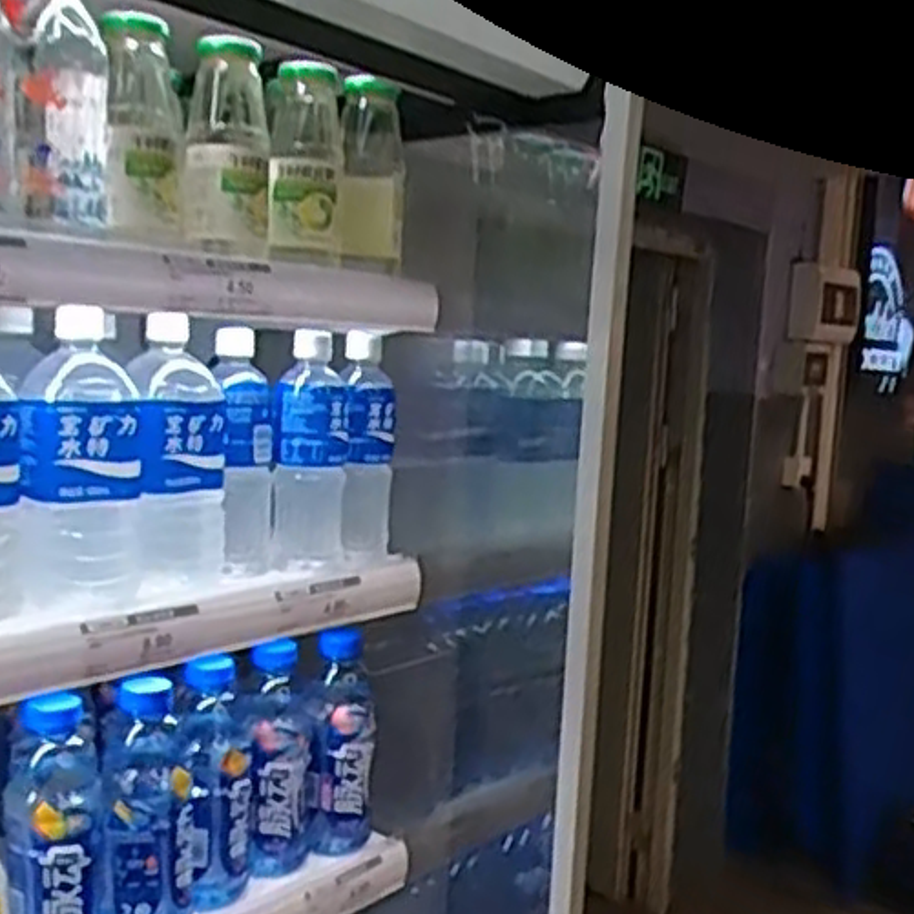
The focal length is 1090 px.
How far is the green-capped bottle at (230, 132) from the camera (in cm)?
82.6
